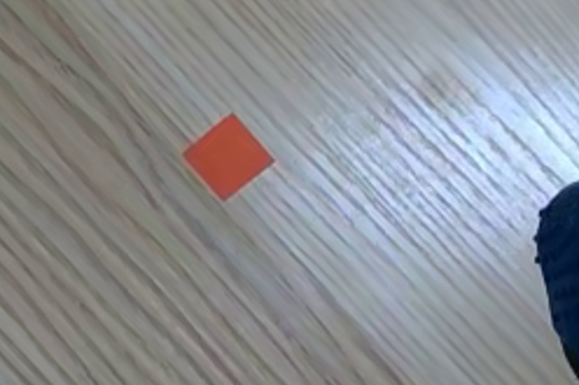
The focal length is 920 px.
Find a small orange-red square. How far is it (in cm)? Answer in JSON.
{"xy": [227, 157], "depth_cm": 27.0}
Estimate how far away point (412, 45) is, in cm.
28.9
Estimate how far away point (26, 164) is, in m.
0.26
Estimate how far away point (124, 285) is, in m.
0.26
